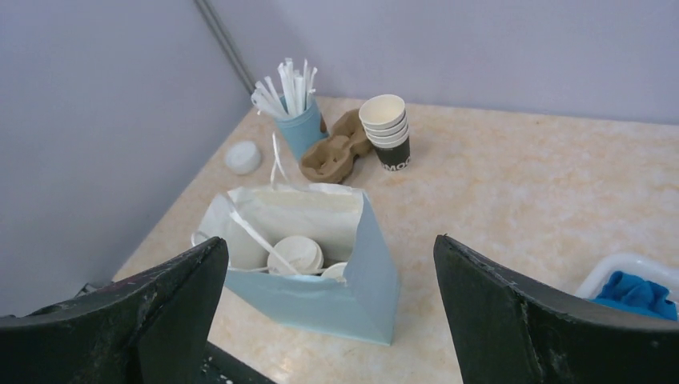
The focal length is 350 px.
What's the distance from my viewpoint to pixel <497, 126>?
approx. 30.3 inches
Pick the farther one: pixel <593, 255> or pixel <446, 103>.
pixel <446, 103>
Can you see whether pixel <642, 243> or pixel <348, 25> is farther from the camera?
pixel <348, 25>
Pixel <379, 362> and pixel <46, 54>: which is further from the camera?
pixel <46, 54>
